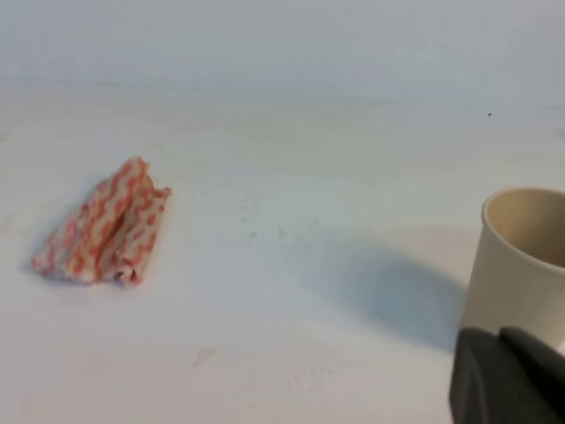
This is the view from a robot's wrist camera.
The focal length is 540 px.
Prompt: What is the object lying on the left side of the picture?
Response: a red and white patterned cloth

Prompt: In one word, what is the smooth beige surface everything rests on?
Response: table

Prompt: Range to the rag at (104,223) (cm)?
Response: 36.9 cm

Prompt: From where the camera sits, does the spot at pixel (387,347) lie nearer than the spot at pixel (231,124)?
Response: yes

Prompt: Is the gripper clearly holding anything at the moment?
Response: No, the dark gripper at the lower right doesn't clearly hold anything.

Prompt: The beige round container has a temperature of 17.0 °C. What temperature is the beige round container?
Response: 17.0 °C

